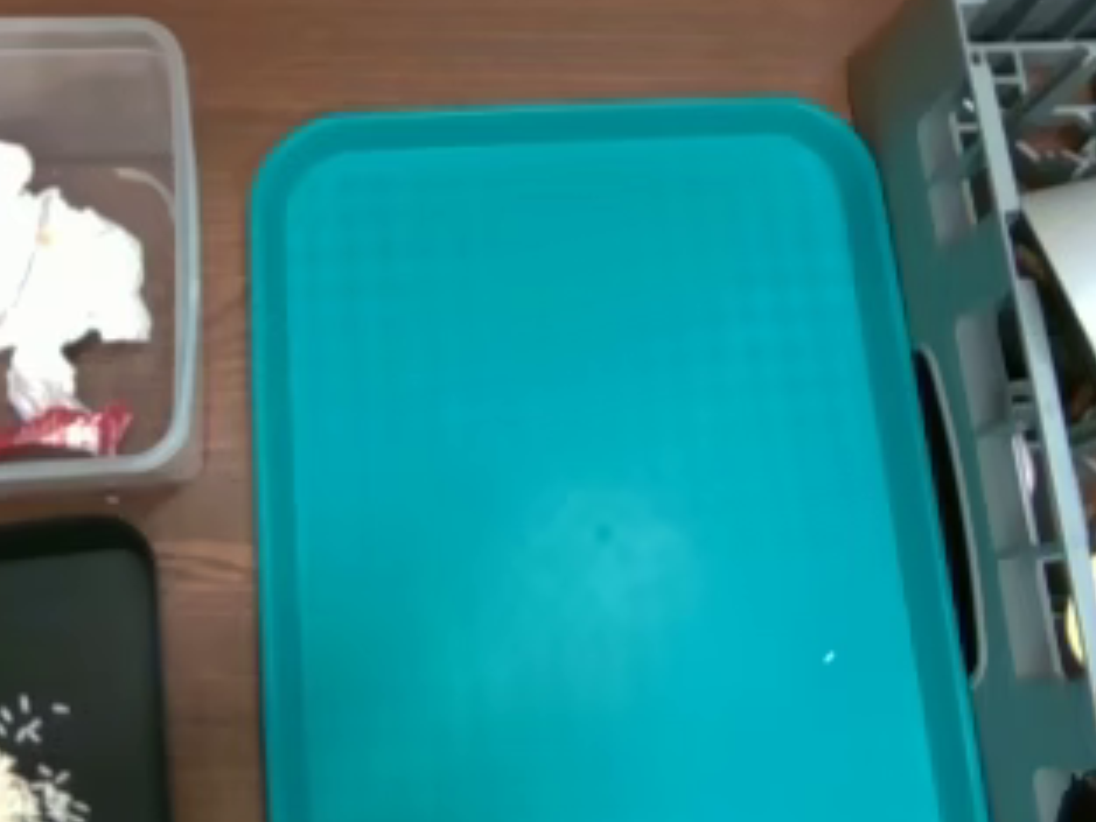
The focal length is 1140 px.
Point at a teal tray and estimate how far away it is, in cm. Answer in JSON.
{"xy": [632, 809], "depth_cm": 48.8}
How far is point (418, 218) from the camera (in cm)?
54.3
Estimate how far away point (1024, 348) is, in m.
0.450
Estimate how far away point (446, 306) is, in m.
0.534
